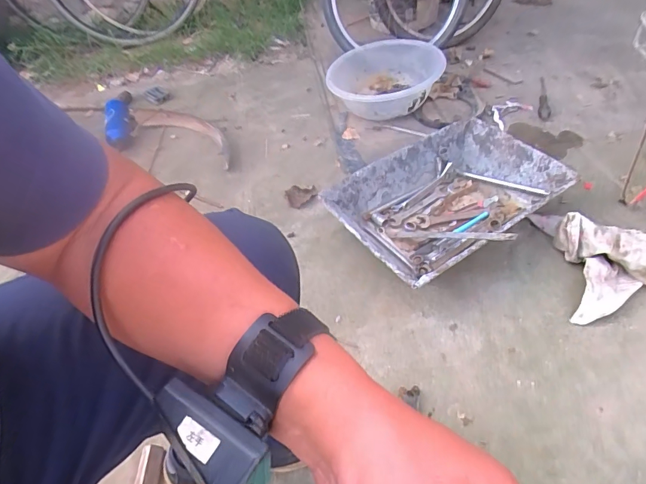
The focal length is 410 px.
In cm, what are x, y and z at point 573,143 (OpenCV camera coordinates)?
(61.5, -24.3, 101.0)

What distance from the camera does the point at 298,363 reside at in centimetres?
21.6

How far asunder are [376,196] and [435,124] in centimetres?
32.3

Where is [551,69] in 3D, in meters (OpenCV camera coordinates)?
(0.705, -0.532, 1.268)

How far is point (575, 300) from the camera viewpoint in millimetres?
747

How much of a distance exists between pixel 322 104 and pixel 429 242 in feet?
1.998

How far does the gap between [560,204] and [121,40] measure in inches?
68.98

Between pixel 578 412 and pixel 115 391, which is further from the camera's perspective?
pixel 578 412

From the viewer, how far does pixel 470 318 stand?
0.773m

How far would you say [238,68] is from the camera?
155.6 cm

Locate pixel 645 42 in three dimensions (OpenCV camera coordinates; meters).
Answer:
(0.518, -0.321, 0.660)

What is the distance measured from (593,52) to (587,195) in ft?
1.903

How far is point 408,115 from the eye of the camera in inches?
46.03

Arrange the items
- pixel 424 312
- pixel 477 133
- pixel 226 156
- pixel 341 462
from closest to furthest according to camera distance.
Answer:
pixel 341 462
pixel 424 312
pixel 477 133
pixel 226 156

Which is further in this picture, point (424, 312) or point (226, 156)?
point (226, 156)

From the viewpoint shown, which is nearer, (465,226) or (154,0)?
(465,226)

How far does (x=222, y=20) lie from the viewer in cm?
178.8

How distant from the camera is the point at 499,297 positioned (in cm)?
79.1

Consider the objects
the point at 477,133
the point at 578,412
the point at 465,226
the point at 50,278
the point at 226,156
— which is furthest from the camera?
the point at 226,156

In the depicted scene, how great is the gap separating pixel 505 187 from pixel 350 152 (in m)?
0.401

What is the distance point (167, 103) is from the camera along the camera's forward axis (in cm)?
138.0

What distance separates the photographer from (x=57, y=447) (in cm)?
30.0

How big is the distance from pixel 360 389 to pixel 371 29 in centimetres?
161.3
